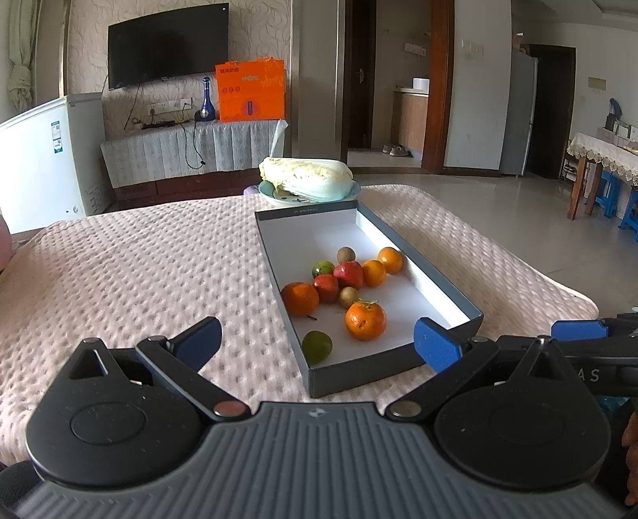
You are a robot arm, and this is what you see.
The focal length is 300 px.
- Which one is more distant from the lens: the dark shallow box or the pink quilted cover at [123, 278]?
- Farther: the dark shallow box
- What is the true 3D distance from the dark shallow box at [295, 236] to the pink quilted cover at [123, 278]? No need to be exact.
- Close to 27 cm.
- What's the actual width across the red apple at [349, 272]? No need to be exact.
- Close to 3 cm.
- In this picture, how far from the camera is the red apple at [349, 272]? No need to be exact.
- Close to 33 cm.
